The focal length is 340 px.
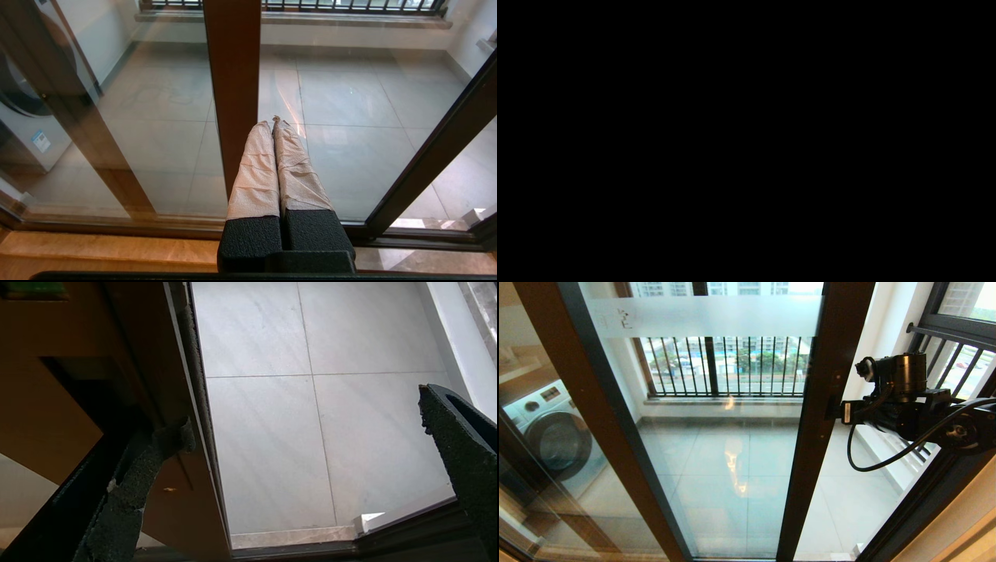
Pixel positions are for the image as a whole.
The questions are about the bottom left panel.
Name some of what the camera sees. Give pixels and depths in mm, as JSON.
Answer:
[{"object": "tiled balcony floor", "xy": [329, 377], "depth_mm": 1418}]

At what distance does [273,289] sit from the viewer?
1.577 meters

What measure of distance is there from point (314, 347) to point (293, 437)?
0.428 meters

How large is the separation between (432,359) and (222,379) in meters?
0.952

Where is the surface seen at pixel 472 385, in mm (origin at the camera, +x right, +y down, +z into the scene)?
(921, -152, 1337)

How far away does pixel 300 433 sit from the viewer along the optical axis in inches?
51.87

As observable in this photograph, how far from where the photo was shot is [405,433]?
4.396 feet

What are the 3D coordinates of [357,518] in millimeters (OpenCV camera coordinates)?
(377, 334, 1163)

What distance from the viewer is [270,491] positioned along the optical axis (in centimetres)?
123.0

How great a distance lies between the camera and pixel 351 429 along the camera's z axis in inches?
52.52

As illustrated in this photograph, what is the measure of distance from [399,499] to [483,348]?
0.679 meters

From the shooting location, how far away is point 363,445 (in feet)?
4.308

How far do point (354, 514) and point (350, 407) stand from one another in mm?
419

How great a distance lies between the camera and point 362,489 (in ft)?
4.087

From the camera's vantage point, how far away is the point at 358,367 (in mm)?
1446
